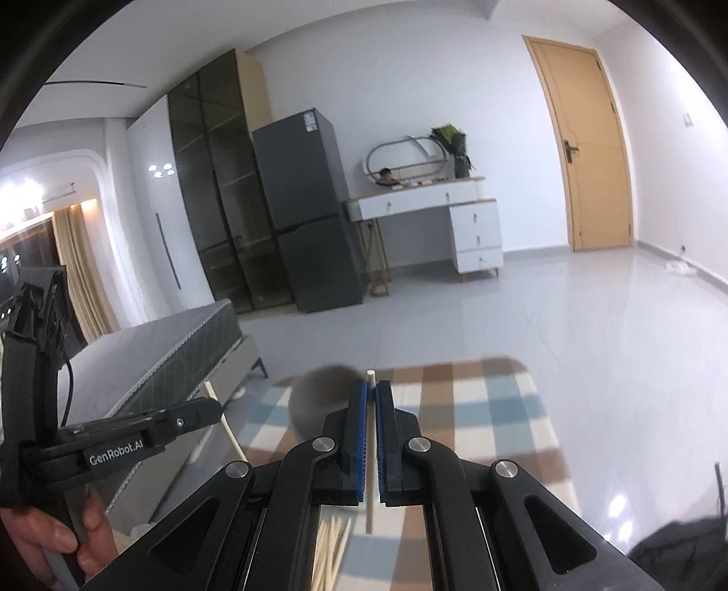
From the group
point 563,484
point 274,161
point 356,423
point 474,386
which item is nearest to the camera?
point 356,423

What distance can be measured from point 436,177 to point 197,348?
195.7cm

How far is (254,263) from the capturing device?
2.004m

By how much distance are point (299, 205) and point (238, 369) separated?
3.646ft

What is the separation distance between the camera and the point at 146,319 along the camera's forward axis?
6.841 ft

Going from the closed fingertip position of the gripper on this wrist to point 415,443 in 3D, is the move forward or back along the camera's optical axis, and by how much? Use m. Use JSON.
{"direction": "back", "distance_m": 0.053}

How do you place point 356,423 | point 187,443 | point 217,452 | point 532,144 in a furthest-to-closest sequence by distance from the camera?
1. point 532,144
2. point 217,452
3. point 187,443
4. point 356,423

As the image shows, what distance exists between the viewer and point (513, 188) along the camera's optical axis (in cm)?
192.9

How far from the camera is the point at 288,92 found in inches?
69.27

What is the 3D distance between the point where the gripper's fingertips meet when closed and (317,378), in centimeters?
22.2

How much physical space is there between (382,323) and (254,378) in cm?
78.2

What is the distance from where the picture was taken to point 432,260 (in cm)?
230.8

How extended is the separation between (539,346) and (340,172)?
5.682ft

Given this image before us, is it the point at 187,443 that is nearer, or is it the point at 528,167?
the point at 187,443

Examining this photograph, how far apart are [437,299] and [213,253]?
1.786 m

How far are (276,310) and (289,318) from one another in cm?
18.9

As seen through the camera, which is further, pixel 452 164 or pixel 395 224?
pixel 395 224

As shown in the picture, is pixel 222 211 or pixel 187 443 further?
pixel 222 211

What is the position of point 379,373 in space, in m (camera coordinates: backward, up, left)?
(-0.605, -0.126, -0.019)

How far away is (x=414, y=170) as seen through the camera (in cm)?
194.5

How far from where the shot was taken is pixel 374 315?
1762 mm

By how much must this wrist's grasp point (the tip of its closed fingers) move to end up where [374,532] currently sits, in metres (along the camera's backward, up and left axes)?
(-0.149, -0.239, -0.003)

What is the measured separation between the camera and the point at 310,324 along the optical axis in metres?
1.844

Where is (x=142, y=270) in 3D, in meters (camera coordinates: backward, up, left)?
(-2.000, 0.431, 2.195)

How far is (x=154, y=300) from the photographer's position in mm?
2133

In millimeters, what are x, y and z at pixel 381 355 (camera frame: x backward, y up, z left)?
(-1322, -189, -51)

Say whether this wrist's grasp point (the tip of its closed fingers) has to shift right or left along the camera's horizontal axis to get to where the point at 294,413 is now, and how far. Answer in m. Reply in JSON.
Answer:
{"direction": "left", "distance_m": 0.093}
